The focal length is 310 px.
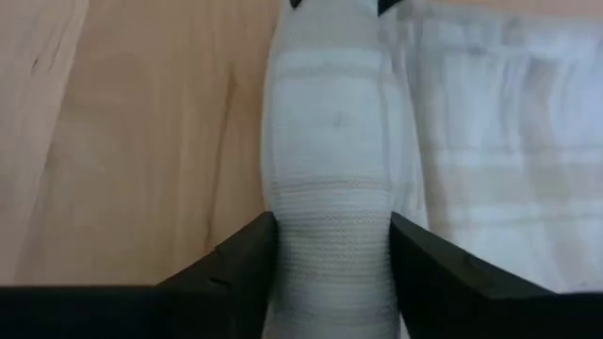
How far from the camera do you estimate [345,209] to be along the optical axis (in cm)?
9.0

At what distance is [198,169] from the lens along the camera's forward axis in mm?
130

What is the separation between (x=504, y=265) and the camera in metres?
0.147

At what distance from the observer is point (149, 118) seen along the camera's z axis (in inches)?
5.16

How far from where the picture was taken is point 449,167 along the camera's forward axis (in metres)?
0.151

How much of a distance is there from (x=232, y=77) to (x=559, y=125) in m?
0.180

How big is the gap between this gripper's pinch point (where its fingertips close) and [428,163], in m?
0.069

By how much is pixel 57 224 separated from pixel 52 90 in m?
0.056

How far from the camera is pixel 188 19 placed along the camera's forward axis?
145 millimetres

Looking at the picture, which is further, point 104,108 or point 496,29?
point 496,29

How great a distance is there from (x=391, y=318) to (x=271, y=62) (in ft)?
0.310

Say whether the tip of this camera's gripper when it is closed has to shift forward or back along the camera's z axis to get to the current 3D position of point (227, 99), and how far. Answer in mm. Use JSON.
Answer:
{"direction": "forward", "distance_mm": 31}

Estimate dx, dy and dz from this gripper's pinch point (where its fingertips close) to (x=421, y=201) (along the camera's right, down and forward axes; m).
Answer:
(0.046, -0.004, 0.035)

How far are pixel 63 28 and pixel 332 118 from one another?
126 millimetres

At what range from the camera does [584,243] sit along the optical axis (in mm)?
159

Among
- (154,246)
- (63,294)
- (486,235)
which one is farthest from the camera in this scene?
(486,235)

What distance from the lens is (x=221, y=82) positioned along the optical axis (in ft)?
0.463

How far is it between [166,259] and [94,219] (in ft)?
0.103

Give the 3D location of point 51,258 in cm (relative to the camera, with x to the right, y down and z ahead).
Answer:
(-9.3, 3.2, 11.3)

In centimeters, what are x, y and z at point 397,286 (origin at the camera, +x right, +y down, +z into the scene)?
(2.9, 3.5, 9.2)

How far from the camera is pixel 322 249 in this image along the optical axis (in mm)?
89

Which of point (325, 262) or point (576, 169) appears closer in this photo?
point (325, 262)

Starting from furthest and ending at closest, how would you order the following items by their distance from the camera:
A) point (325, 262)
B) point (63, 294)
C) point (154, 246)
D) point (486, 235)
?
point (486, 235)
point (154, 246)
point (325, 262)
point (63, 294)

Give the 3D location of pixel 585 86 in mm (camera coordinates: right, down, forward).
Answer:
(168, -51, 180)

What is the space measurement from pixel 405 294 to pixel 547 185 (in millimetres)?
129

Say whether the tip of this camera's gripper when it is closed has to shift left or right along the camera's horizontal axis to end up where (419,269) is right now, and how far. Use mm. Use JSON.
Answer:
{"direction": "right", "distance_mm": 19}

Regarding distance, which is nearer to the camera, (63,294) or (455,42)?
(63,294)
